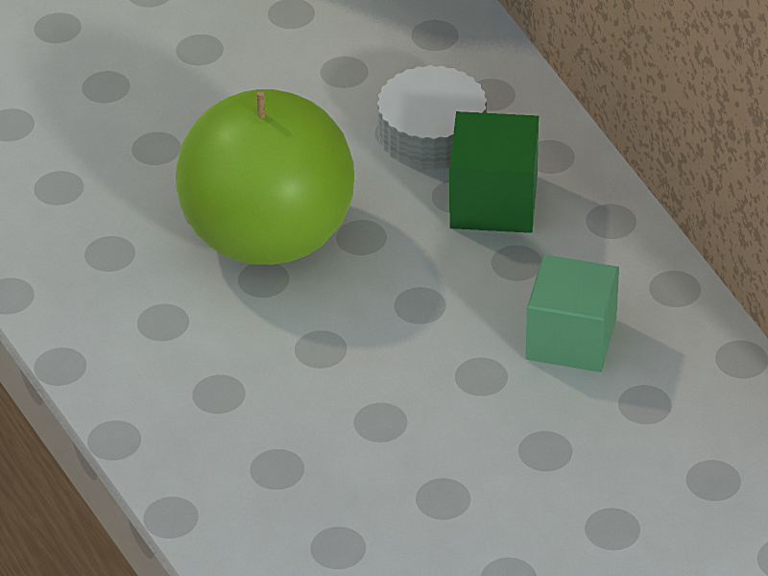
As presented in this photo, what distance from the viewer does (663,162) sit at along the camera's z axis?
1.11 metres

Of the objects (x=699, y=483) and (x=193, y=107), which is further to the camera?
(x=193, y=107)

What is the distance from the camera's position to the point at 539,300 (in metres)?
1.06

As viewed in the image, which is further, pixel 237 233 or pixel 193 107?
pixel 193 107

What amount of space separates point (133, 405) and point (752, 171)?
21.9 centimetres

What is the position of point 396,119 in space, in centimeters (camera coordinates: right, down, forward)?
(0.5, -6.0, 113.7)

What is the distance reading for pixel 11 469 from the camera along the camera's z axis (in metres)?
1.97

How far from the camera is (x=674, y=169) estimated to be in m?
1.10

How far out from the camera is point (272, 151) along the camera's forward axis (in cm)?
106.9

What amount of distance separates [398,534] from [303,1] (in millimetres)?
268

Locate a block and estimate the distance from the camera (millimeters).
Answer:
[571, 313], 1053 millimeters

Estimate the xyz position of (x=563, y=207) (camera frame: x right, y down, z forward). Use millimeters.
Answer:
(63, -28, 1126)

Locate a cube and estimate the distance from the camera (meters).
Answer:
(493,172), 1.098 meters

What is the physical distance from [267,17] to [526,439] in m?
0.23

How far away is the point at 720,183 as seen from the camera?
1.07m

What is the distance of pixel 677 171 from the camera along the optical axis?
3.621 ft

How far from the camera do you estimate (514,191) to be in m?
1.10

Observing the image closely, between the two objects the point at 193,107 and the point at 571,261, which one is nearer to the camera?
the point at 571,261

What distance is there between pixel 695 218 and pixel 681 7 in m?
0.08
